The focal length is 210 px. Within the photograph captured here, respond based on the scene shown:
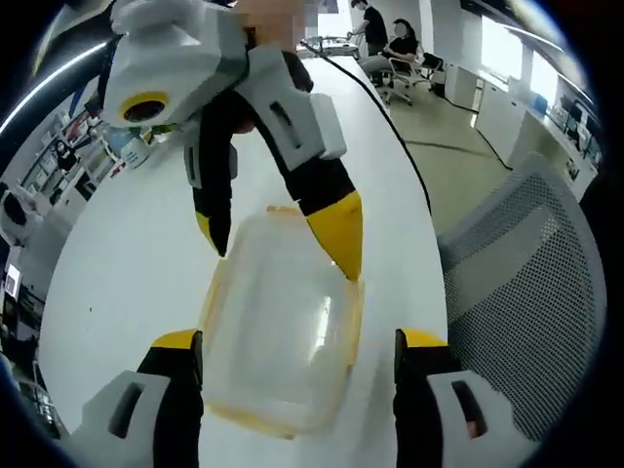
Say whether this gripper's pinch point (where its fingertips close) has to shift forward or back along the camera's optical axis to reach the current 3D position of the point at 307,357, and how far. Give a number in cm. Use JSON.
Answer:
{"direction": "forward", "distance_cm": 5.1}

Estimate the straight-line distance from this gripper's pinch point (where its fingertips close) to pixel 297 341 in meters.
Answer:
0.081

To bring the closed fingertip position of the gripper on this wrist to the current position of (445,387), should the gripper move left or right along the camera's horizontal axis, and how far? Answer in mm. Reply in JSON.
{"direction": "right", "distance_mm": 57}

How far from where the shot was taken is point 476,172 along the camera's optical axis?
1.380 meters

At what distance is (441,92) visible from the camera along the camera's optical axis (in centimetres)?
226.7

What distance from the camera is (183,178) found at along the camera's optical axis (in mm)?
390

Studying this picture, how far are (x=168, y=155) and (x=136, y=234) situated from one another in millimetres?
319

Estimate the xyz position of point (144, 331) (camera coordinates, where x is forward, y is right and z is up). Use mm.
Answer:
(202, -231, -135)

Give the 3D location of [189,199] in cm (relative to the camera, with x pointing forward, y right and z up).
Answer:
(34.1, -22.2, 7.0)

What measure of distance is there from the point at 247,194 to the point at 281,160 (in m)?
0.242

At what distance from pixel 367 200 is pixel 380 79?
284.4cm

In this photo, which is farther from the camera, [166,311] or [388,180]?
[388,180]

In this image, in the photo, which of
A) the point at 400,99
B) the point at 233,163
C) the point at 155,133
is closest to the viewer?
the point at 233,163

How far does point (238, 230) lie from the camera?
27.7 cm

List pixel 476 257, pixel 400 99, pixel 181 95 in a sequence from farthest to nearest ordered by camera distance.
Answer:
pixel 400 99, pixel 476 257, pixel 181 95

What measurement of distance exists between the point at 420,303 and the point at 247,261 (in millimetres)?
207

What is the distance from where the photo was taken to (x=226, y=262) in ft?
0.818

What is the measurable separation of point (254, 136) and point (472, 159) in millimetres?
2134

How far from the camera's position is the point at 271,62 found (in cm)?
7.0

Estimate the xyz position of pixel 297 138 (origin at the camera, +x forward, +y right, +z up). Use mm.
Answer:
(85, -4, 43)

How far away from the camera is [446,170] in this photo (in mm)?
1429

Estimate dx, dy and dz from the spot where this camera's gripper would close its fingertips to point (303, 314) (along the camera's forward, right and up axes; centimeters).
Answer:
(7.7, -0.1, -2.9)

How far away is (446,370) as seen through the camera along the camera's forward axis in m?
0.061

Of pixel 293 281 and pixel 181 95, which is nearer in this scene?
pixel 181 95

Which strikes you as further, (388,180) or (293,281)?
(388,180)

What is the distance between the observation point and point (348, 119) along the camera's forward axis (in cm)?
42.3

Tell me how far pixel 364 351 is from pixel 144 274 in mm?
336
